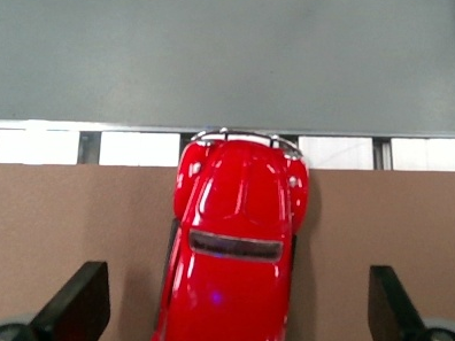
Question: How far is the fingertip position from the little red toy car at x=241, y=180?
a) 3.3 inches
b) 1.5 inches
Answer: b)

